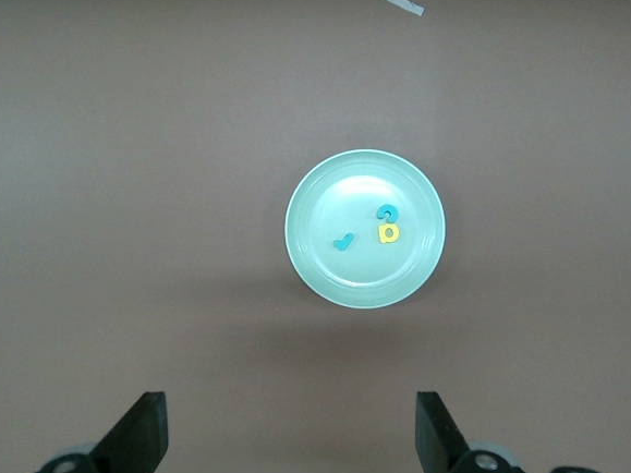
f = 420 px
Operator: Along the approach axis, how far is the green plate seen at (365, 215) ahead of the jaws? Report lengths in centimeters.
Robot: ~38.1 centimeters
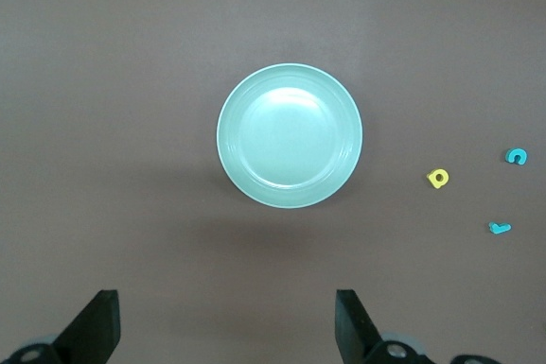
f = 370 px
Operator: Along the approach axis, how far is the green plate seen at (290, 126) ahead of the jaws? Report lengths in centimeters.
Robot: ~35.8 centimeters
